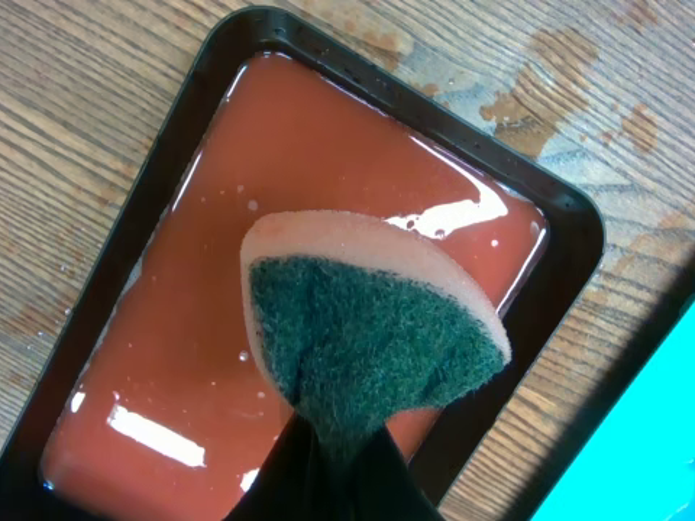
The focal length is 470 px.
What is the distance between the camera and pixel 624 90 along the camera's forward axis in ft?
0.767

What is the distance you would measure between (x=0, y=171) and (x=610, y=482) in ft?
1.174

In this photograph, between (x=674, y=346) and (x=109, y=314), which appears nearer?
(x=109, y=314)

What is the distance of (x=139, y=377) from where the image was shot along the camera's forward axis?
0.785 feet

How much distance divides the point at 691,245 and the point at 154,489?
0.313m

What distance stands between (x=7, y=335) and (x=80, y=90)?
0.129 m

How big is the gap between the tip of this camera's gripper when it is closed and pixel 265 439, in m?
0.172

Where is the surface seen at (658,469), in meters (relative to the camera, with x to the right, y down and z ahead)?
(0.172, 0.116, 0.263)

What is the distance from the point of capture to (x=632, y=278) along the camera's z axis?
0.249 m

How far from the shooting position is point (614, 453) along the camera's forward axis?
26.0cm

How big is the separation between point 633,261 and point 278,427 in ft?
0.675

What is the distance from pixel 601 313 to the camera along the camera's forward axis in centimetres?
25.1

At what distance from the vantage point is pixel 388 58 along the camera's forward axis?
0.740 feet

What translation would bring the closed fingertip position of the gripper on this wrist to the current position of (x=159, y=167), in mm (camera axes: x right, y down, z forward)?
(-79, -75, 108)

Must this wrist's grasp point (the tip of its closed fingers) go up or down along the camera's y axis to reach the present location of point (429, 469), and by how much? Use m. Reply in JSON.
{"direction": "down", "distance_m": 0.072}

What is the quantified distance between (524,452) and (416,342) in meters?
0.222

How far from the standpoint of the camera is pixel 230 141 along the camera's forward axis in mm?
223

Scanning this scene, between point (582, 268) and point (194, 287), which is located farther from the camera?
point (194, 287)

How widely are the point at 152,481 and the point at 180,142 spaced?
18.0 cm

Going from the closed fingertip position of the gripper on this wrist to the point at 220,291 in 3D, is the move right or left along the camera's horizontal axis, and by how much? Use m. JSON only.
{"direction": "left", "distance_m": 0.060}

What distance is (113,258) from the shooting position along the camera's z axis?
20.7 centimetres

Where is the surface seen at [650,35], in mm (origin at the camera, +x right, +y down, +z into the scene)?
(147, -109, 231)

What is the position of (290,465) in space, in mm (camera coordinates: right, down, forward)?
(-8, 29, 67)

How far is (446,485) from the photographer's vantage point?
219 mm

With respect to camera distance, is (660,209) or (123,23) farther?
(660,209)
